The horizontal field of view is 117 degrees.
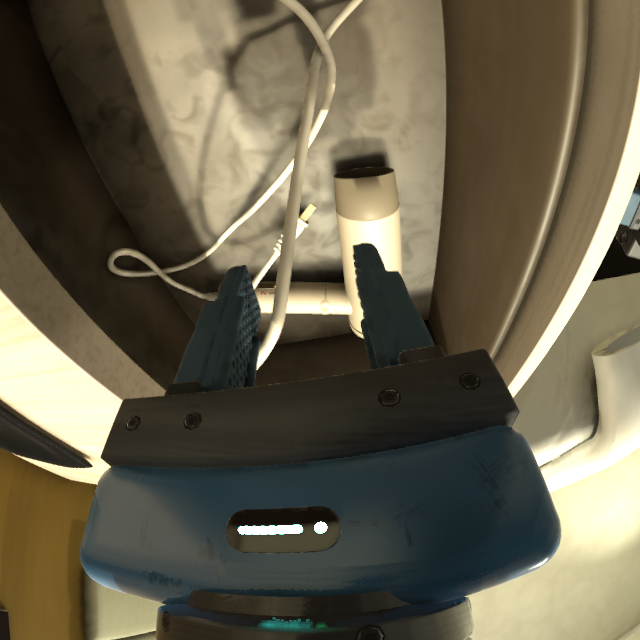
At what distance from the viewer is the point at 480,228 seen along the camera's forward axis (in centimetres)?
21.4

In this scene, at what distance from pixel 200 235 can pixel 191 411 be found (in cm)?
26.2

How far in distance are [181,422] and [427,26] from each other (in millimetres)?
280

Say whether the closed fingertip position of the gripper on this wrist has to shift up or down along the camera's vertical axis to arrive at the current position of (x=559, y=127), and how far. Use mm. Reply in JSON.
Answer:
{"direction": "up", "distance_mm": 70}

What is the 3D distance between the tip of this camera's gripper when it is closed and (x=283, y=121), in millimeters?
151

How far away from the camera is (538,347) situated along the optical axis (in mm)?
182

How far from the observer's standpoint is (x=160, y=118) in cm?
19.4

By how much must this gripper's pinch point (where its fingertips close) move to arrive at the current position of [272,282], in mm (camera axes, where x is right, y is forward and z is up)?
(-43, 178, 20)

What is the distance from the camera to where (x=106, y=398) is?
128 millimetres

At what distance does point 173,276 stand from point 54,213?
16.6cm

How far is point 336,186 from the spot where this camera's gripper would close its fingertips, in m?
0.119

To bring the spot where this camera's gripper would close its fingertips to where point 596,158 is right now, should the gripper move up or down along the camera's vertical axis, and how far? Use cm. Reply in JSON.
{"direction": "up", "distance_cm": 5.4}

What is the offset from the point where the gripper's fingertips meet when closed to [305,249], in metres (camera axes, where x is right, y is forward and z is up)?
(-0.007, 0.165, 0.052)

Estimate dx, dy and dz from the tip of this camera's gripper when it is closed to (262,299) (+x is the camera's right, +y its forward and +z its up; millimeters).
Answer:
(-52, 168, 1)

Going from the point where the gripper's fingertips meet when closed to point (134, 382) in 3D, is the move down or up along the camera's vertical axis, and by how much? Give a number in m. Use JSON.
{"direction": "down", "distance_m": 0.053}

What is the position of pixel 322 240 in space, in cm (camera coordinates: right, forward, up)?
(0.3, 31.0, 8.0)

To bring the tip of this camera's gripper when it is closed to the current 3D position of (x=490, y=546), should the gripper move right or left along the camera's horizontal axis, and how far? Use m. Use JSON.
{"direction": "right", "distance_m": 0.033}

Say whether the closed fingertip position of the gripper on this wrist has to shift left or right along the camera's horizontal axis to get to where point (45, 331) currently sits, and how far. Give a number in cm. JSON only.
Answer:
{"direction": "left", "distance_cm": 9.9}

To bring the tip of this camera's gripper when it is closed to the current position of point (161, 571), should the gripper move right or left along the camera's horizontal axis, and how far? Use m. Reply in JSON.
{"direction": "left", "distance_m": 0.019}

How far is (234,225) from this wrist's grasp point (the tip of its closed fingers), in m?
0.159
